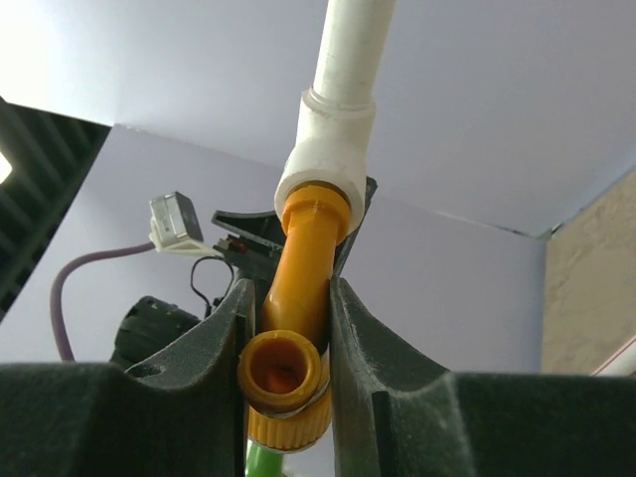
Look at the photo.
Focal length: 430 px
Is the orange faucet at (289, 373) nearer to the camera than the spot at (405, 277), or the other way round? the orange faucet at (289, 373)
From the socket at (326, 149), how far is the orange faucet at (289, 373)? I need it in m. 0.092 m
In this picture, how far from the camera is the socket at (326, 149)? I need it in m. 0.169 m
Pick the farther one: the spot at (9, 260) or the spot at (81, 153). the spot at (81, 153)
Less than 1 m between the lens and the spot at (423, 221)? yep
